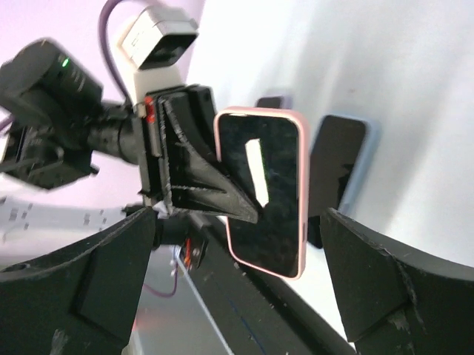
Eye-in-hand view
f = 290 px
Should the TCP slide left or right to align with the pink phone case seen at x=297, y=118? -> right
I need the approach-axis distance from the fingertips to the pink phone case. Use millimeters. Digits only. -> 73
